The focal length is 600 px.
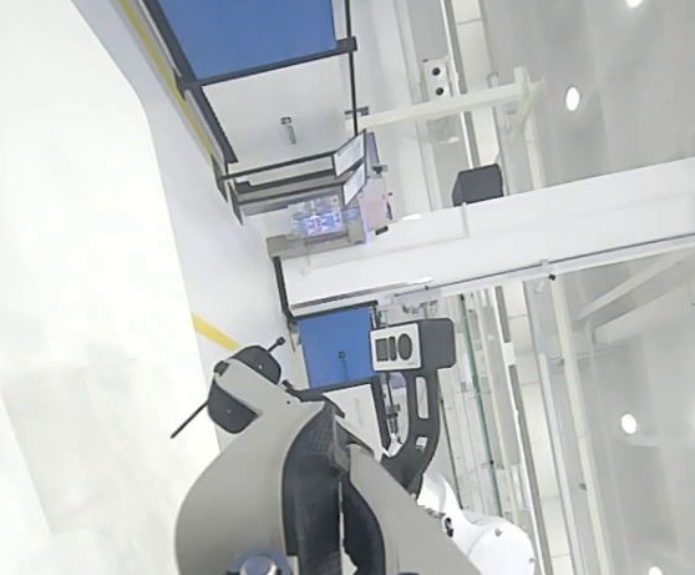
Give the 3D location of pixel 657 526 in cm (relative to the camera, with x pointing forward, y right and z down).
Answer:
(374.5, 217.9, 163.5)

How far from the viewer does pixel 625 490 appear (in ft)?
13.280

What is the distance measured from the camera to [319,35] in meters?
3.153

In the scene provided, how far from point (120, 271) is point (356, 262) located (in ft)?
10.379

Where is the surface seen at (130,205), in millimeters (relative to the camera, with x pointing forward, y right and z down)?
(602, -216, -78)

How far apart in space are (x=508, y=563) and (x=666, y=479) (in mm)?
4008

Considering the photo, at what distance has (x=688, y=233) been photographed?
117.49 inches

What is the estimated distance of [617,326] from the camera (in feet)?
13.916

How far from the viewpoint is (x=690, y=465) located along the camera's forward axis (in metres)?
3.471

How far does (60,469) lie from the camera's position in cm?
33.8

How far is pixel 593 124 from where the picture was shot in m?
4.398

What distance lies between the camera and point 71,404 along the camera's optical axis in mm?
378

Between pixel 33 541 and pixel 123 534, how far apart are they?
11.0 cm

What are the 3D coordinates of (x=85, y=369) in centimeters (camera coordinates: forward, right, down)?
(41.1, -19.2, 5.9)

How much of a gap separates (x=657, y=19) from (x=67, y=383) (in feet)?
13.687

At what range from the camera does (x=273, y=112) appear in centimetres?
376.9

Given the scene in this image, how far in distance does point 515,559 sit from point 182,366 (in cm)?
41.3

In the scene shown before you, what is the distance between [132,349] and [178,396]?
0.337 feet
